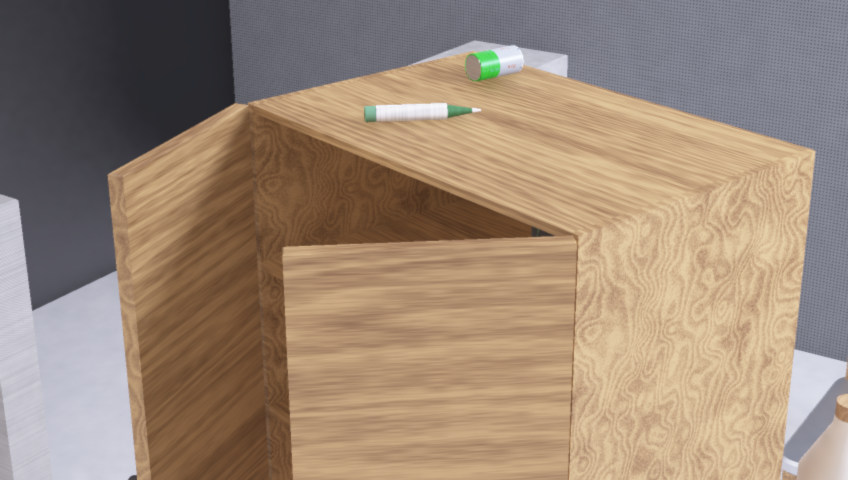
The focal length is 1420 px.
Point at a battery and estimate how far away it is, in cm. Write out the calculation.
Position in the image: (493, 63)
Edges: (465, 69), (522, 57)
Apparent size = √((522 − 465)² + (69 − 57)²) = 58 px
Physical size ≈ 5.6 cm
Distance = focal length × physical size / apparent size = 1420 × 5.6 / 58 = 137.1 cm
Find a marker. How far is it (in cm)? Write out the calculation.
Position in the image: (414, 112)
Edges: (364, 114), (480, 110)
Apparent size = √((480 − 364)² + (114 − 110)²) = 116 px
Physical size ≈ 9.9 cm
Distance = focal length × physical size / apparent size = 1420 × 9.9 / 116 = 121.2 cm
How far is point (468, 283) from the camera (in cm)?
95.8
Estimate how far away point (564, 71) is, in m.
4.286
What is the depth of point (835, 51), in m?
3.826
